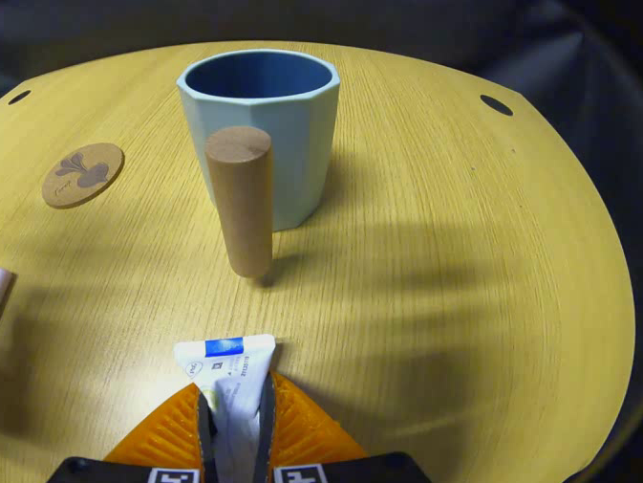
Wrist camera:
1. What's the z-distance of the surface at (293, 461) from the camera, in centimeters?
7.0 cm
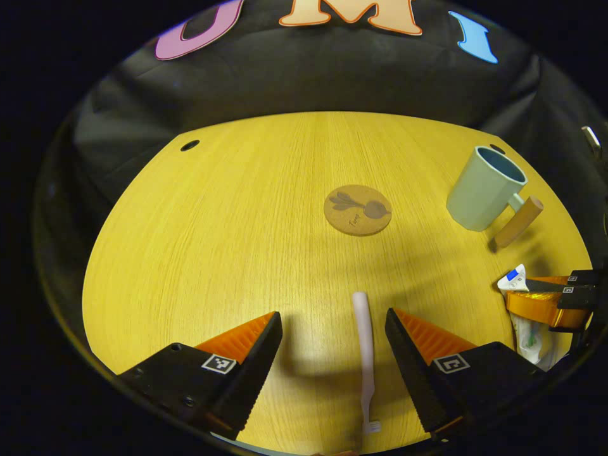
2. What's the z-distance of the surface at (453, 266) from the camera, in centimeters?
16.7 cm
